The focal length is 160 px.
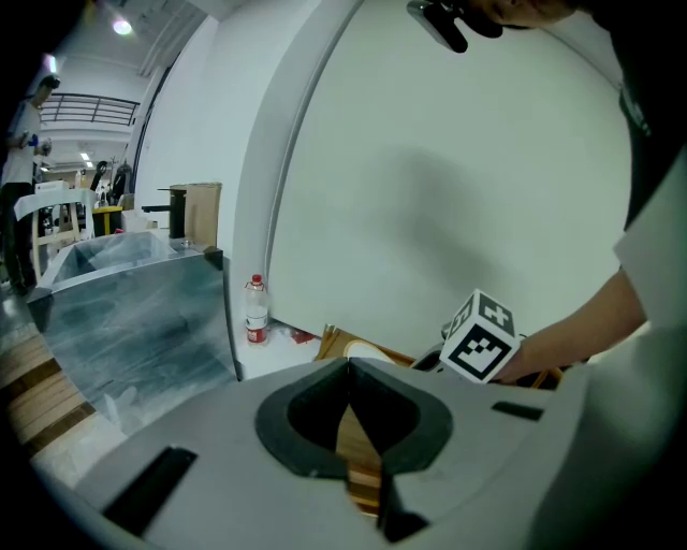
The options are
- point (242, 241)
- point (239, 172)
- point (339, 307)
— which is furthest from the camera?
point (339, 307)

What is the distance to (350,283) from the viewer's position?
554 mm

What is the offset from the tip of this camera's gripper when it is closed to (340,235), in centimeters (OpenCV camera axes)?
(-2.0, -18.2, 41.4)

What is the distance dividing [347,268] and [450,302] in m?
0.37

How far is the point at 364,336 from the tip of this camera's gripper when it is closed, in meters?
0.52

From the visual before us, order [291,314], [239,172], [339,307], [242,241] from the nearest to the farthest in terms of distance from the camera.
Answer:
1. [239,172]
2. [242,241]
3. [339,307]
4. [291,314]

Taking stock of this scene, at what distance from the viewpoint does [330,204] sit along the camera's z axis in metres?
0.51

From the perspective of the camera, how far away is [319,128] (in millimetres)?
453

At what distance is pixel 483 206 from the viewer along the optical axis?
38.1 centimetres

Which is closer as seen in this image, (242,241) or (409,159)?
(409,159)

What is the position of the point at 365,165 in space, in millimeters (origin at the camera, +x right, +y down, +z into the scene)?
(66, -343, 452)

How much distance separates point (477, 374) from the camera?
13.1 centimetres

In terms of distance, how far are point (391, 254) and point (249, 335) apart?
622 millimetres

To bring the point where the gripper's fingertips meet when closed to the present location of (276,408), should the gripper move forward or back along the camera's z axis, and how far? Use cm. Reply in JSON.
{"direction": "back", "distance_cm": 6.2}

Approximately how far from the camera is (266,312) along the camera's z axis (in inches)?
23.71

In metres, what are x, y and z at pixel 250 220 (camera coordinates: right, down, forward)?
(-0.312, -0.180, 0.480)

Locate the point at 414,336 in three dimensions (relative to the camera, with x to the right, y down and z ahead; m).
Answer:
(0.256, 0.227, 0.542)

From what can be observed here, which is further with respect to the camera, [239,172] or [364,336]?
[364,336]

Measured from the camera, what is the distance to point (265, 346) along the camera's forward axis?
2.116 ft

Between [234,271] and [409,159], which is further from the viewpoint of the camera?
[234,271]

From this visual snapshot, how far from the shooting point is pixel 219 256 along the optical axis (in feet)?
1.37

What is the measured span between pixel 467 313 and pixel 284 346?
72.9 cm

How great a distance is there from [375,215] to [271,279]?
0.47m

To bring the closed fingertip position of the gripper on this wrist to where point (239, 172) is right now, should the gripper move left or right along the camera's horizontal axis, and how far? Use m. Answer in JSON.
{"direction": "left", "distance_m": 0.317}

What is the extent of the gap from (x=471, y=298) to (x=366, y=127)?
57.3 centimetres

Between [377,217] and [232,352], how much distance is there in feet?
2.64

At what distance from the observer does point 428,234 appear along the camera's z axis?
17.79 inches
